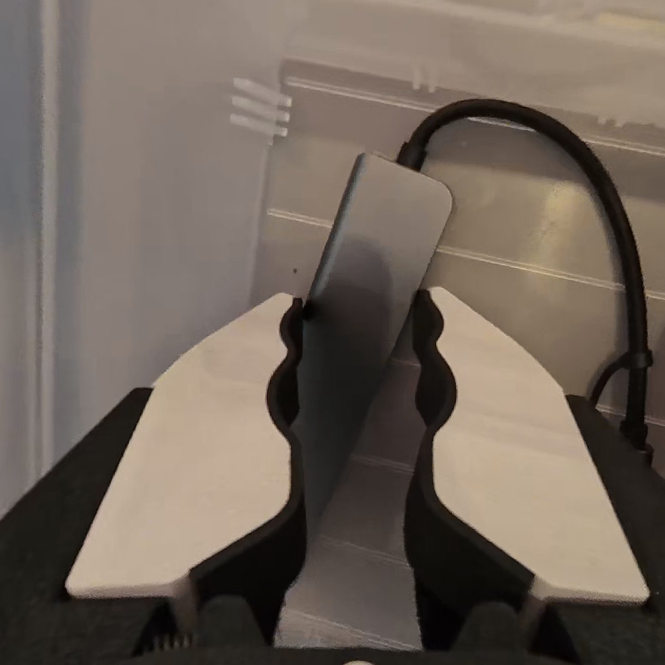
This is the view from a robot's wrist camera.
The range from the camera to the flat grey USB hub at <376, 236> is 0.130 metres.
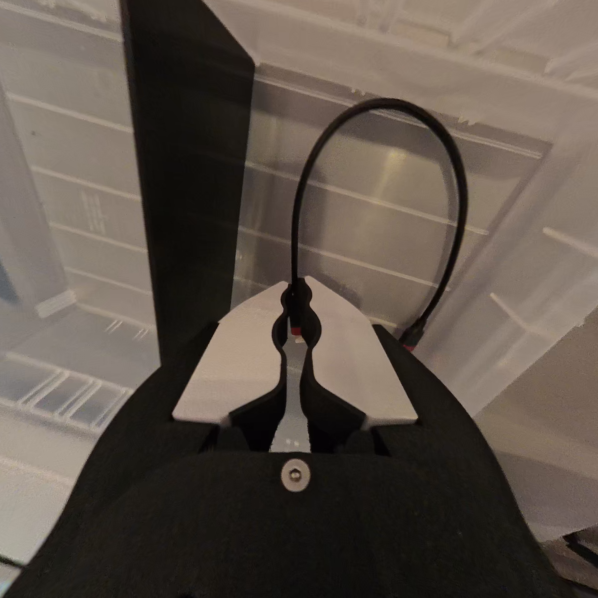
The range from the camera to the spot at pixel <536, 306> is 0.097 metres.
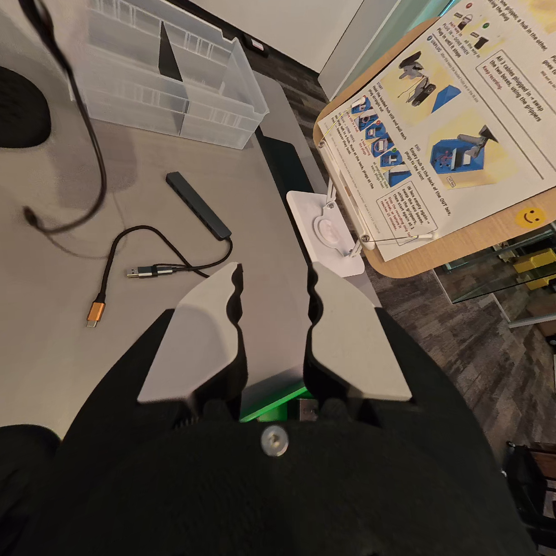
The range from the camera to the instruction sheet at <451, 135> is 0.316 metres.
